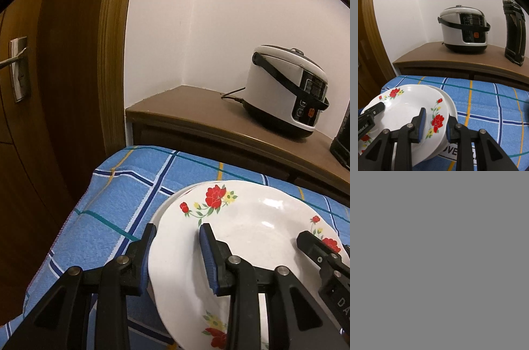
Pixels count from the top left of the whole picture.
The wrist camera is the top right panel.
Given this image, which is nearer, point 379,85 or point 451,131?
point 451,131

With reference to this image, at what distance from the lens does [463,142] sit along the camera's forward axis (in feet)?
0.18

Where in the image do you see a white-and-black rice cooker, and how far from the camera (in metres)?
(463, 27), 0.221 metres

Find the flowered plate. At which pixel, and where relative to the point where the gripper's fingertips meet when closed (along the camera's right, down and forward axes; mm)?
[409, 111], offset (-49, 7, 11)

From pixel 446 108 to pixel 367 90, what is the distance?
1.816 feet

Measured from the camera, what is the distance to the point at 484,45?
10.75 inches

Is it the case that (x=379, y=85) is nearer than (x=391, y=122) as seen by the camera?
No

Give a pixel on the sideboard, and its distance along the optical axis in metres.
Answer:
[430,55], 0.325 metres

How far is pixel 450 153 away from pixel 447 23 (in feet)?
1.20

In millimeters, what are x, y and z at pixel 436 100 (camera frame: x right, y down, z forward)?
(-10, 24, 128)

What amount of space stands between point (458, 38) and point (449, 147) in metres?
0.32

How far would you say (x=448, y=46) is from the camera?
0.32 meters

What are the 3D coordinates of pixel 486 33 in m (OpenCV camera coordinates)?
(0.180, -0.212, 0.243)

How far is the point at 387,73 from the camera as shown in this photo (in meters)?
0.32

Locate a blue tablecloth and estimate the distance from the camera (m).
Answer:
(486, 105), 0.167 m

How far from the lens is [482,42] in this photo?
0.26 m

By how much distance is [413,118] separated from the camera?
0.287 feet

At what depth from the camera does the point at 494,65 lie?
0.721ft

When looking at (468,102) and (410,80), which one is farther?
(410,80)

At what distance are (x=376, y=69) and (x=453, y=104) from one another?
39.4 centimetres

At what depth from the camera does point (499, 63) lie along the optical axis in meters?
0.23
